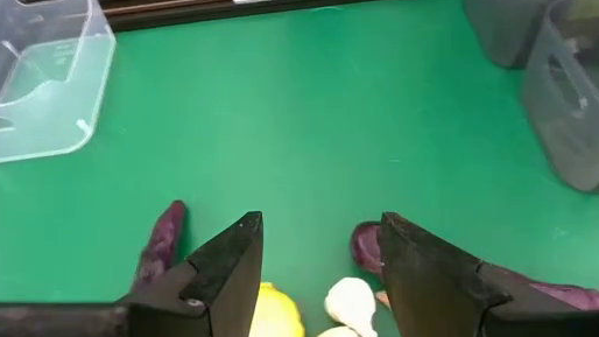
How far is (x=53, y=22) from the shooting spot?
433 mm

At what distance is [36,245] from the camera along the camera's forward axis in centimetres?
31.4

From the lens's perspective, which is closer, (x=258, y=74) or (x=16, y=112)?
(x=16, y=112)

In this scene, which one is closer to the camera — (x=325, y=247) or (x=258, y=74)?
(x=325, y=247)

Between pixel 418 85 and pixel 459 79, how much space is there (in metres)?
0.04

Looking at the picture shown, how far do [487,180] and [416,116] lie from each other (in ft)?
0.27

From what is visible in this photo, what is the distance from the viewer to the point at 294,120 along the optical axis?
1.171ft

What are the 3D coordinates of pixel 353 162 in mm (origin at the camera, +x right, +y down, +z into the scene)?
(47, -5, 328)

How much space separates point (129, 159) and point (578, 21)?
1.323 ft

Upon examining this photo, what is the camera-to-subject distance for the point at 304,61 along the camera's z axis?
0.40 meters

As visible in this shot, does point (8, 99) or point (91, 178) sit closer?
point (91, 178)

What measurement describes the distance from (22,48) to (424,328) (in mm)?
546

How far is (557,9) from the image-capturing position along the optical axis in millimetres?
292

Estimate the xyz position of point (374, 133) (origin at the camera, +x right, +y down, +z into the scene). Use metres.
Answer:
(0.068, -0.032, 0.342)

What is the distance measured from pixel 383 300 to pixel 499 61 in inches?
10.11

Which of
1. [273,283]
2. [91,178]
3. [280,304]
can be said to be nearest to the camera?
[280,304]

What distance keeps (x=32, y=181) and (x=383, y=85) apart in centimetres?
34.9

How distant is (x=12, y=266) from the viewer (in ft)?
1.00

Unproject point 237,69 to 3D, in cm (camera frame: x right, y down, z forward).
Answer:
(-6.7, -10.6, 40.0)

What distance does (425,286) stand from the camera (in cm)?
8.5

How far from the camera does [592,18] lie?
30.3 centimetres

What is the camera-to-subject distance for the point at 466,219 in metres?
0.29

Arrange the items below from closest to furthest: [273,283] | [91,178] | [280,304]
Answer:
[280,304]
[273,283]
[91,178]
